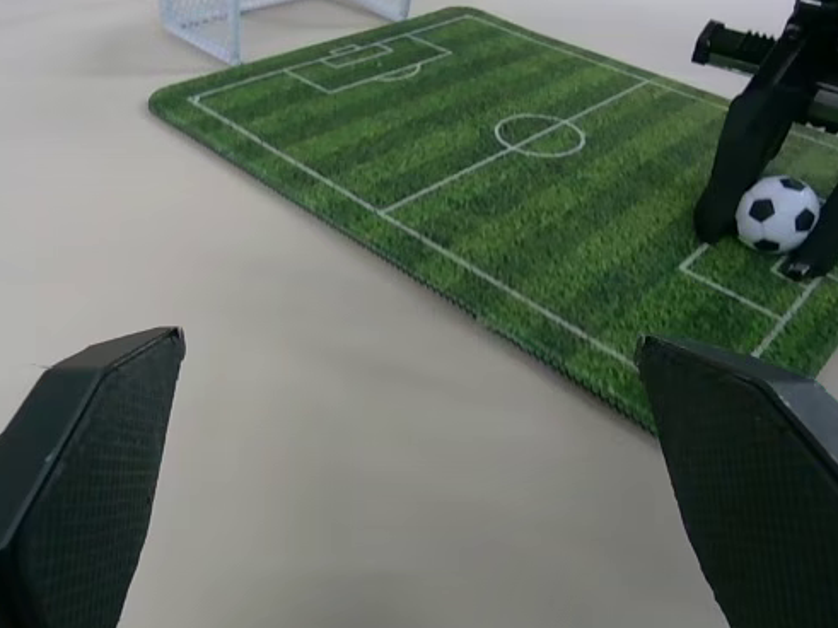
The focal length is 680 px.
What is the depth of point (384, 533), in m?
0.12
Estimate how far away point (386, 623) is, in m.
0.11
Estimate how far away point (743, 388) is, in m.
0.08
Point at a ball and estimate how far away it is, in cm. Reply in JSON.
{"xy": [777, 212], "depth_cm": 18.9}
